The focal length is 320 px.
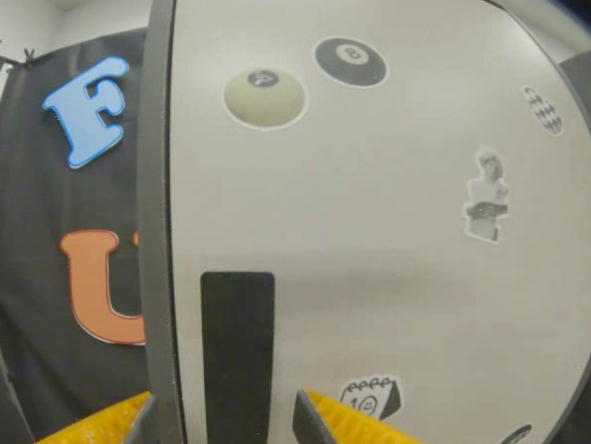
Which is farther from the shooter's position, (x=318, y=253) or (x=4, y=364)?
(x=4, y=364)

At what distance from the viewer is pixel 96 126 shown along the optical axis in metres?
0.694

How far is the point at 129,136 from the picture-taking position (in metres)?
0.703

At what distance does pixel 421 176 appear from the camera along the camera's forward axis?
7.06 inches

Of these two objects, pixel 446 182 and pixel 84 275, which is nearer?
pixel 446 182

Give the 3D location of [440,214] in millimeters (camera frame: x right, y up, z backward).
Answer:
(88, 8, -179)

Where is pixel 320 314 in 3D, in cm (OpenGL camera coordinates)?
(1.6, -6.2, -18.4)

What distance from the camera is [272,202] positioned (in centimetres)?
16.9

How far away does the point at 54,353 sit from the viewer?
0.623 meters

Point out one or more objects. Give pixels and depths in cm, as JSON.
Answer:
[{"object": "black vertical handle strip", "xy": [237, 377], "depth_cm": 17.4}, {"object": "shoe cabinet door", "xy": [395, 287], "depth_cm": 16.8}]

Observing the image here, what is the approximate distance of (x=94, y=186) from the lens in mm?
693

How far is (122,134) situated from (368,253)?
2.488 feet

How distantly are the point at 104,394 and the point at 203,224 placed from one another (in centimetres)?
82.5

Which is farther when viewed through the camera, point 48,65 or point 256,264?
point 48,65

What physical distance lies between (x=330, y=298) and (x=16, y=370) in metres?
1.090

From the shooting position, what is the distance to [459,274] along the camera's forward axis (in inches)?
6.77

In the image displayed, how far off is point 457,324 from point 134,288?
2.315 ft

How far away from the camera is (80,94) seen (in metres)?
0.687
